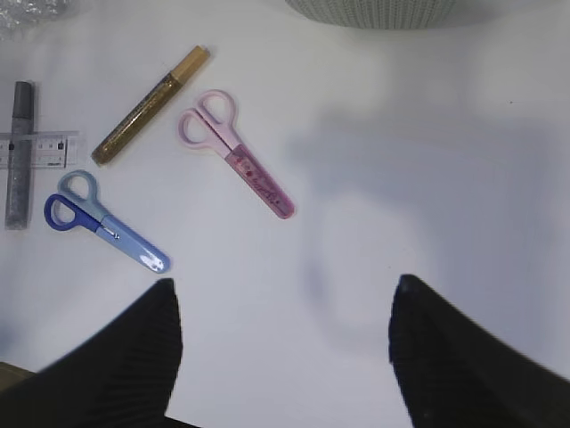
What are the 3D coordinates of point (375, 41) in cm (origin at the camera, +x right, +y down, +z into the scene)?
(6.7, -11.7, 33.1)

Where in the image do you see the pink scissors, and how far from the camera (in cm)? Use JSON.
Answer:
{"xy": [236, 152], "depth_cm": 34.6}

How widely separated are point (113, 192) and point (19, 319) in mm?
141

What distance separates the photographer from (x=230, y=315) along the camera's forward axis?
0.341m

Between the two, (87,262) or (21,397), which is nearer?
(21,397)

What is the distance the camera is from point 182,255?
1.162 ft

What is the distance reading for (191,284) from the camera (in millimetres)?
350

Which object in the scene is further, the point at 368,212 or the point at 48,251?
the point at 48,251

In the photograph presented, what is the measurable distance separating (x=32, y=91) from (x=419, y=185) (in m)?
0.347

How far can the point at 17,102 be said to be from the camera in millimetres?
386

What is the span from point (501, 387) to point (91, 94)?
0.395 metres

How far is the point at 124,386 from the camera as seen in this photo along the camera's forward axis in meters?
0.082

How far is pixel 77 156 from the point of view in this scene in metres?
0.383

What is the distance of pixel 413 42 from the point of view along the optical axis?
0.325 m

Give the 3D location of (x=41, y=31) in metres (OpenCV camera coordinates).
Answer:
(-0.224, -0.151, 0.402)

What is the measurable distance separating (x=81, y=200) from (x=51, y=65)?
0.128 metres

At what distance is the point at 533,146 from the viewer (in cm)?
30.1

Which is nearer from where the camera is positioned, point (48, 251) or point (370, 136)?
point (370, 136)
